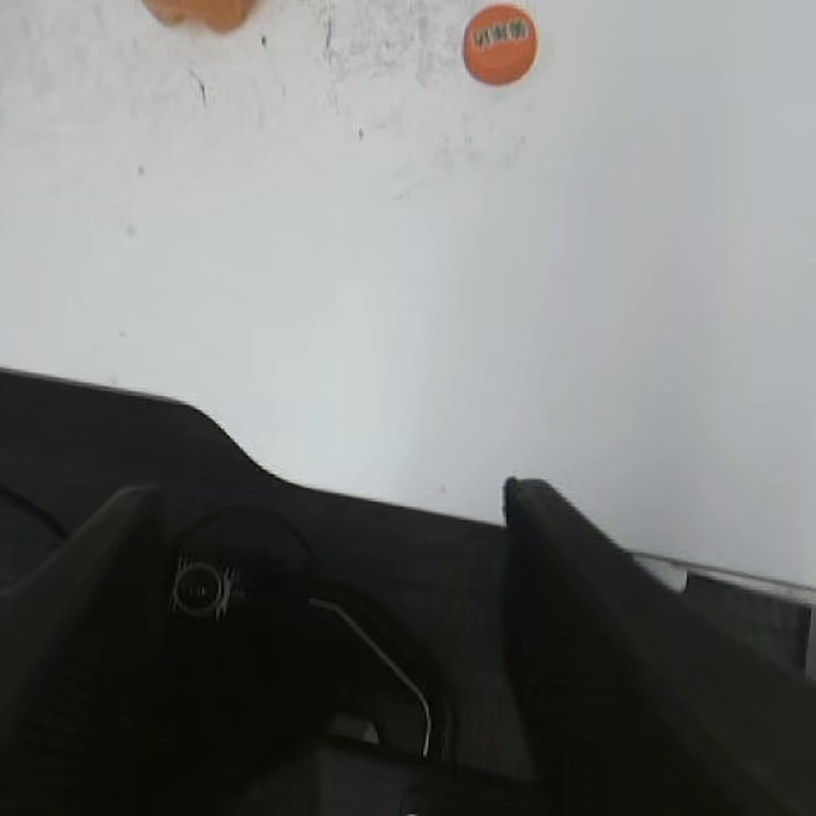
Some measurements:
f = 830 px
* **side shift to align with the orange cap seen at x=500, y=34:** right by 3 in
